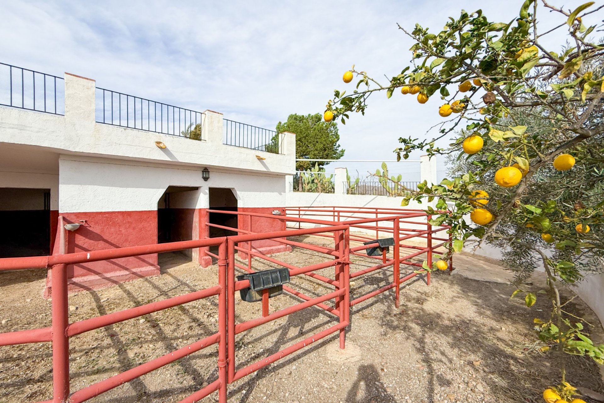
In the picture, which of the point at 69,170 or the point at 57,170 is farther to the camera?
the point at 57,170

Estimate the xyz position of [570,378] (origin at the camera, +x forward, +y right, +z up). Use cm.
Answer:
(222, 231, -152)

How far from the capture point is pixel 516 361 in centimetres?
244

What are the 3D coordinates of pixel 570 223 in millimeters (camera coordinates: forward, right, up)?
(1793, 1873, -150)

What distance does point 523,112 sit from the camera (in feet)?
8.50

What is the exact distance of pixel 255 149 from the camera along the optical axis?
22.1ft

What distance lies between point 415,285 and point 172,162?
17.3 ft

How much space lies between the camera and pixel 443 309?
3537 mm

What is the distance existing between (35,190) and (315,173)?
9893mm

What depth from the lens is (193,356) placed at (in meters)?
2.51

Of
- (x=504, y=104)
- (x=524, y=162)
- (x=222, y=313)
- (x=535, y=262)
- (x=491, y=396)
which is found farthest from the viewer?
(x=535, y=262)

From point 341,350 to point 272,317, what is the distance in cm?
111

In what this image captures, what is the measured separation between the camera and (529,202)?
2500 mm

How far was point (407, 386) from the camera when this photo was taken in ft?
6.95

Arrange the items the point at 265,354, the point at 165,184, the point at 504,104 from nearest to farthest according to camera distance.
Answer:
1. the point at 504,104
2. the point at 265,354
3. the point at 165,184

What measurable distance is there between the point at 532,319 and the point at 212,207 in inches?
356

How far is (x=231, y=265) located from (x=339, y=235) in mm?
1108

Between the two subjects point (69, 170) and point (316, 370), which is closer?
point (316, 370)

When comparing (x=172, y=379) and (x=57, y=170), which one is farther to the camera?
(x=57, y=170)

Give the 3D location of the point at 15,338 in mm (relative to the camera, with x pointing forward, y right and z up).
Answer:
(1109, -1235, -592)

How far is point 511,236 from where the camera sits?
1.64m

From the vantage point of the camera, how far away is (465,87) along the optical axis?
167 cm

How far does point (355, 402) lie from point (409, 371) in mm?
642
